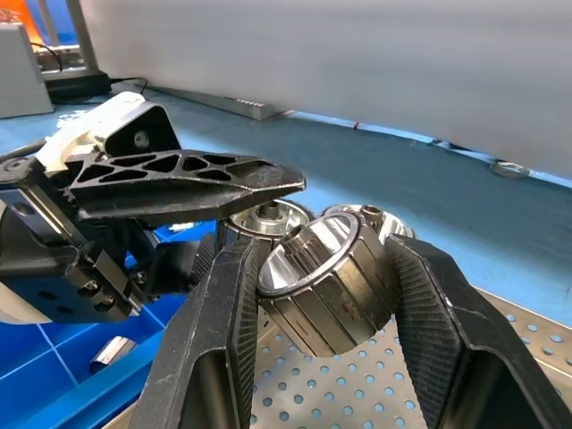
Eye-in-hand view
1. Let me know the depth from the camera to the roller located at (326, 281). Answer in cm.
About 8.5 centimeters
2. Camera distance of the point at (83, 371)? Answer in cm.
About 22.2 centimeters
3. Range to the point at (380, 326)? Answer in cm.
About 9.2 centimeters
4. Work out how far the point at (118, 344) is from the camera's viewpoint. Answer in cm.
About 22.1 centimeters
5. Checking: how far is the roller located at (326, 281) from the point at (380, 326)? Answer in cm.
About 2.1 centimeters
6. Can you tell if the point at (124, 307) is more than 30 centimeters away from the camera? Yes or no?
No
